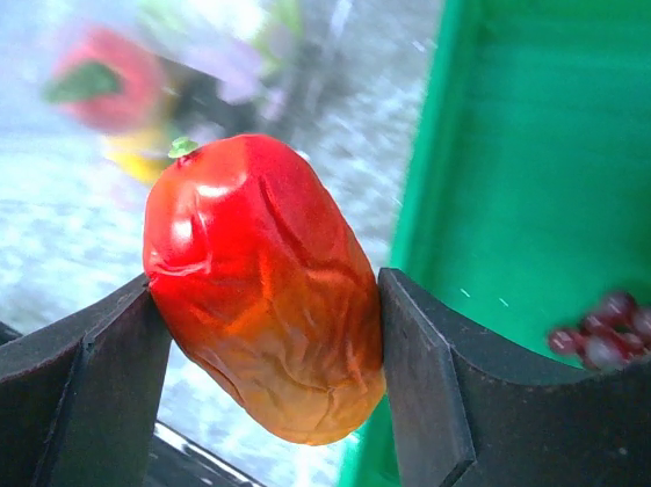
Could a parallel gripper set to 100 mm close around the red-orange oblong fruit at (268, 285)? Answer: yes
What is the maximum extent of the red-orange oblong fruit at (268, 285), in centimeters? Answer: Somewhere around 8 cm.
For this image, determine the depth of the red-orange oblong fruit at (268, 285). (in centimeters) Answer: I'd estimate 11 cm.
